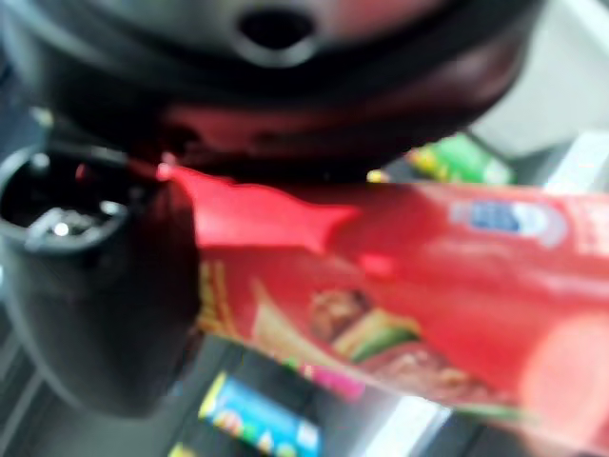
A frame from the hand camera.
- How far from the camera would you say the spot at column 368, row 314 is? Report lengths in inches. Leave out the unit.
= 2.9
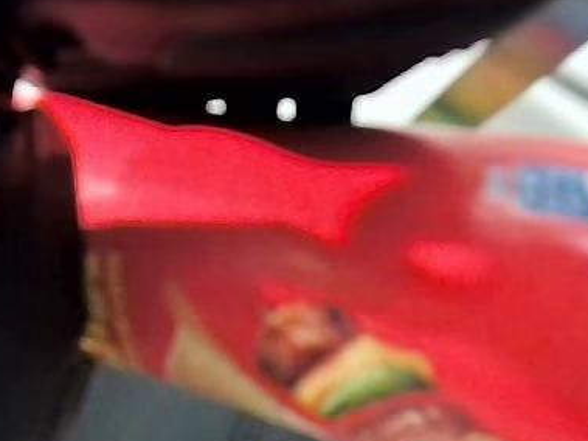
- How far from the camera would you say the spot at column 523, row 184 is? Report lengths in inches. Leave out the unit.
= 3.0
